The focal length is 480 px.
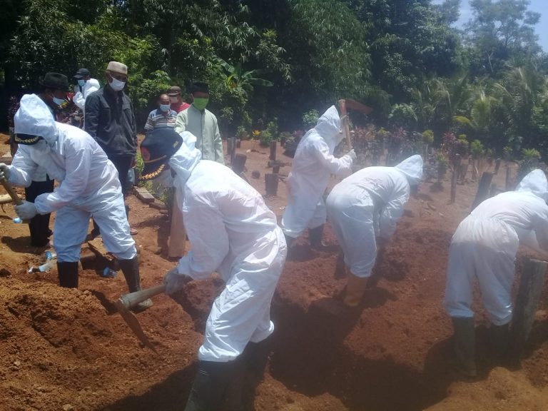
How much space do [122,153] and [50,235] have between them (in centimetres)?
127

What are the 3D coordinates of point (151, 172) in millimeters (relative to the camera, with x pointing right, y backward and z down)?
(-718, -2846, -195)

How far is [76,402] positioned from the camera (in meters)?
3.04

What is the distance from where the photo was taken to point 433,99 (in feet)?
60.7

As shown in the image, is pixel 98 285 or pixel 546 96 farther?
pixel 546 96

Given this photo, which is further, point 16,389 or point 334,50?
point 334,50

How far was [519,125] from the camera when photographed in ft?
53.3

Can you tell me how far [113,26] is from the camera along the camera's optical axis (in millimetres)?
11648

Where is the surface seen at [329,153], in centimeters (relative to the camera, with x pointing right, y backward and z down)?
(59, -513, -56)

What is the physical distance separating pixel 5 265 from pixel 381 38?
18.7 meters

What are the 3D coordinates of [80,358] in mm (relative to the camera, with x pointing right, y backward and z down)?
(-1339, -3363, 1061)

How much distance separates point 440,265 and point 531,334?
1.37 m

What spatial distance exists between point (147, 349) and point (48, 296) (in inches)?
32.1

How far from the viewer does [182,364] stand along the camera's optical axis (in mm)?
3498

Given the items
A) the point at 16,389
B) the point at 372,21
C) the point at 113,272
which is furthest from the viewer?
the point at 372,21

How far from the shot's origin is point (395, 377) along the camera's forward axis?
386 cm

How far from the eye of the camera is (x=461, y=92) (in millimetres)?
17766

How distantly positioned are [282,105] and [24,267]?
43.5 ft

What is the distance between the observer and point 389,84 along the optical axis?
20656 mm

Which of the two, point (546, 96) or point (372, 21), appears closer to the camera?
point (546, 96)

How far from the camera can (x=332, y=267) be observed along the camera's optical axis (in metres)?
5.22

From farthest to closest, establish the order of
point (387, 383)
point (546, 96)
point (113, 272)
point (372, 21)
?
point (372, 21) → point (546, 96) → point (113, 272) → point (387, 383)

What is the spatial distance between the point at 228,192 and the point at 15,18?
1114cm
